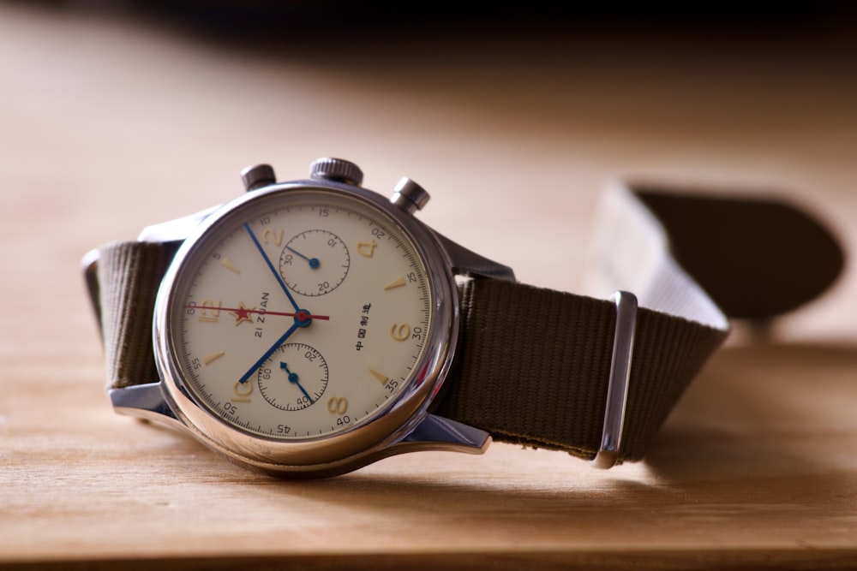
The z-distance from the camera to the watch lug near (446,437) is 16.8 cm.
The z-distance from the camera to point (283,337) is 16.9 cm.
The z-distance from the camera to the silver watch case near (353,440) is 16.4 cm.
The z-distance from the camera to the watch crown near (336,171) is 17.6 cm.
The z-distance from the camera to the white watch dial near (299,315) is 16.9 cm.
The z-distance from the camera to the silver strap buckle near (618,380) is 17.2 cm.
